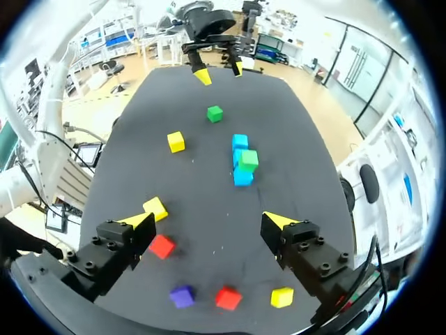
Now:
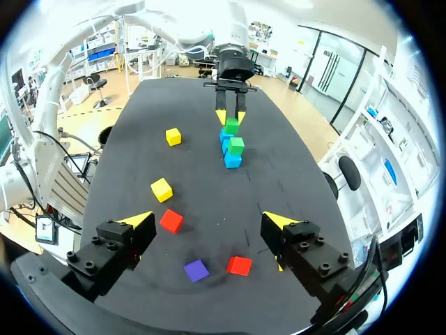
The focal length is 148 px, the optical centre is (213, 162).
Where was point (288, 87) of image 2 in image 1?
[313, 80]
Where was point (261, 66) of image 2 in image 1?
[286, 56]
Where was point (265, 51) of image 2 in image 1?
[290, 41]
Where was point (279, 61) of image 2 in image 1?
[304, 52]
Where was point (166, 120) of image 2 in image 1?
[171, 120]
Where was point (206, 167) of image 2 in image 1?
[211, 183]
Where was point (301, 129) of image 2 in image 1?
[324, 126]
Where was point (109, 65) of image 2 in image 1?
[128, 50]
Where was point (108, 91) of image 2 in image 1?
[126, 76]
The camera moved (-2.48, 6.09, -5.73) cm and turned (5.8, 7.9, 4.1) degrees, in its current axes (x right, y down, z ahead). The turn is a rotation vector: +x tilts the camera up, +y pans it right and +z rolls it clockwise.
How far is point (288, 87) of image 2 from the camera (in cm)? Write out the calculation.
In image 1: (313, 80)
Lens distortion: too large to triangulate
Depth ≈ 363.6 cm
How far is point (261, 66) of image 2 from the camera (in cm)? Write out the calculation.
In image 1: (286, 56)
Lens distortion: too large to triangulate
Depth ≈ 369.9 cm
